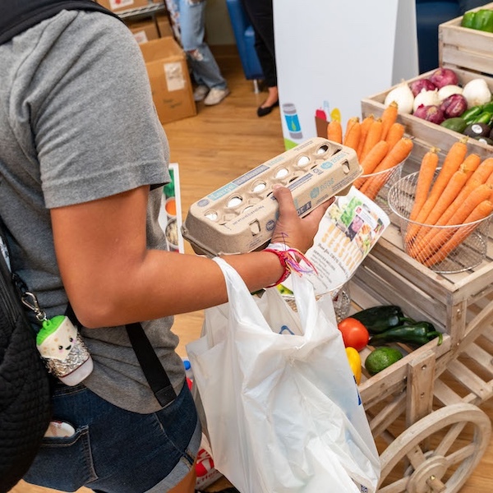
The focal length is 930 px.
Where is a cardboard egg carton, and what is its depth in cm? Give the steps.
Location: (257, 201)
Edges: (188, 241), (352, 150)
Size in pixels = √((352 - 188)² + (241 - 150)²) = 188 px
True size ≈ 27.9 cm
Depth = focal length × true size / size in pixels = 930 × 27.9 / 188 = 138.0 cm
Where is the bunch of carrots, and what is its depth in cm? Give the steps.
Location: (374, 146)
Edges: (367, 116), (379, 191)
Size in pixels = √((379 - 367)² + (191 - 116)²) = 76 px
True size ≈ 14.8 cm
Depth = focal length × true size / size in pixels = 930 × 14.8 / 76 = 181.1 cm
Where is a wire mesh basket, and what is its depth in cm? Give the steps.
Location: (437, 237)
Edges: (388, 197), (477, 264)
Size in pixels = √((477 - 388)² + (264 - 197)²) = 111 px
True size ≈ 19.7 cm
Depth = focal length × true size / size in pixels = 930 × 19.7 / 111 = 165.1 cm
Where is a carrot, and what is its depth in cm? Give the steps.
Location: (440, 184)
Edges: (407, 241), (464, 140)
Size in pixels = √((464 - 407)² + (241 - 140)²) = 116 px
True size ≈ 21.1 cm
Depth = focal length × true size / size in pixels = 930 × 21.1 / 116 = 169.2 cm
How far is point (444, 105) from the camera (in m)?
1.91
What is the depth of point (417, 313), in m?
1.64
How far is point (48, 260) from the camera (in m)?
1.14
